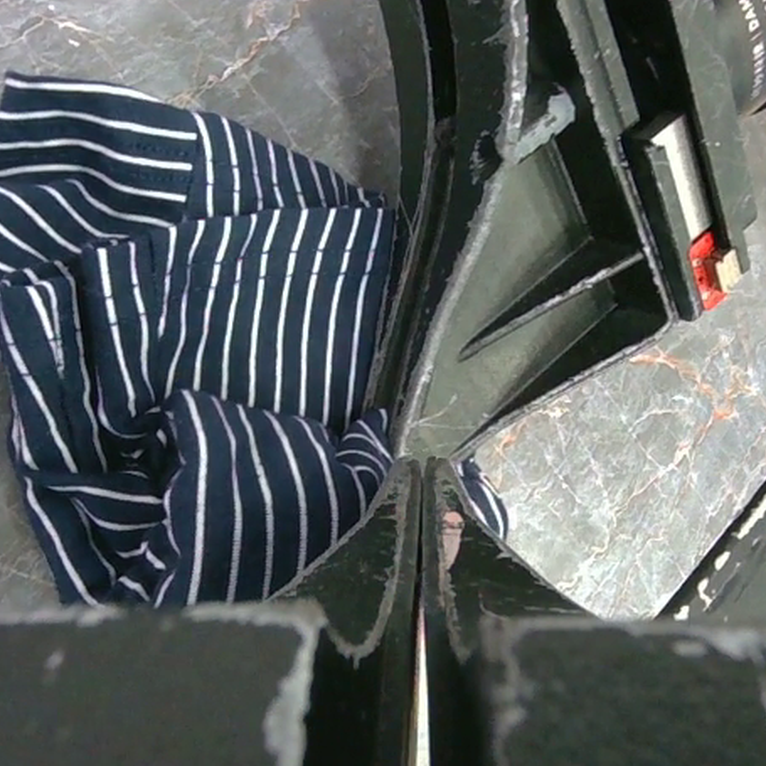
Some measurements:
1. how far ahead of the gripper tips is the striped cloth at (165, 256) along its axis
The striped cloth at (165, 256): 1.7 inches.
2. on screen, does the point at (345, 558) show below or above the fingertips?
The point at (345, 558) appears below the fingertips in the 2D image.
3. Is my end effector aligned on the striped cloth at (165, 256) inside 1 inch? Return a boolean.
false
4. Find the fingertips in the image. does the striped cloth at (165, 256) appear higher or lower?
The striped cloth at (165, 256) is higher in the image.
